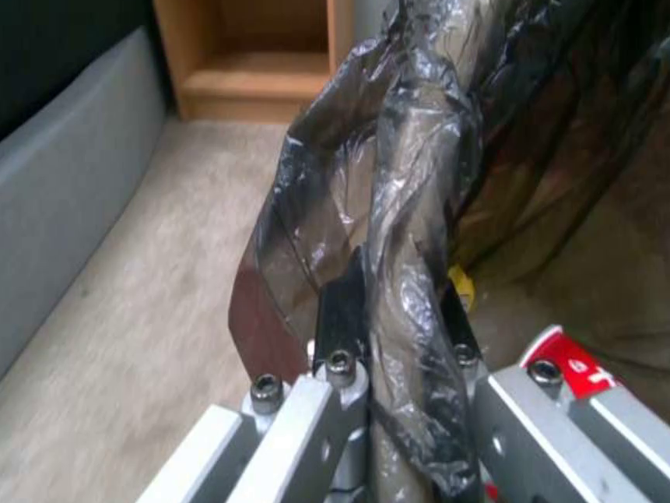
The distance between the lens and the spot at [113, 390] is 50 cm.
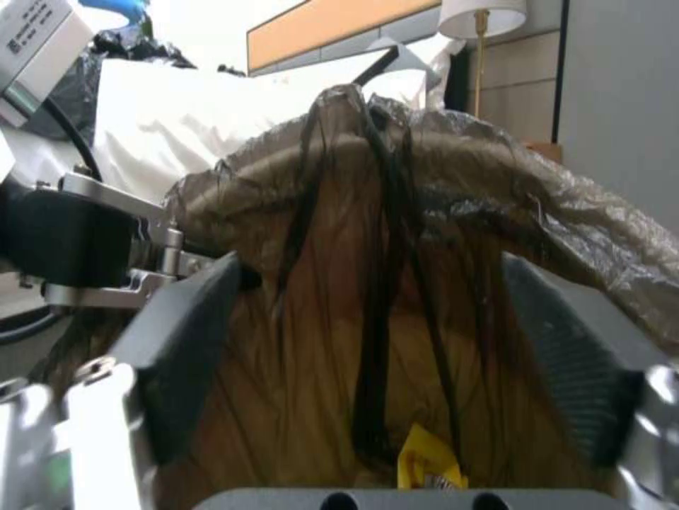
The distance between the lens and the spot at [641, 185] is 116 cm.
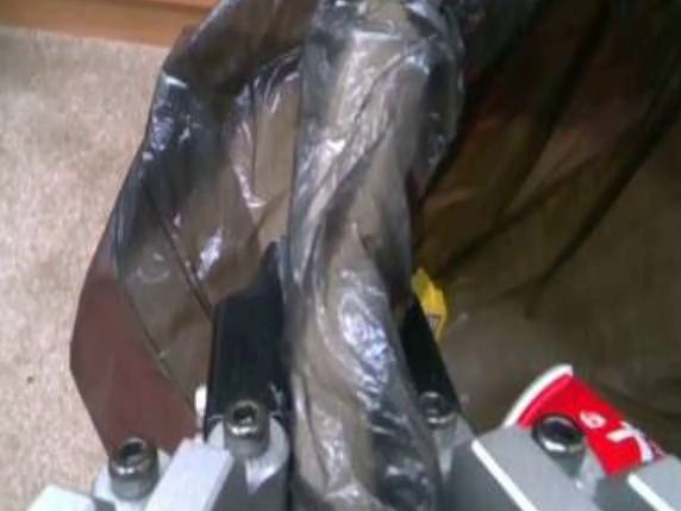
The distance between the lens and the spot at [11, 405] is 44 cm.
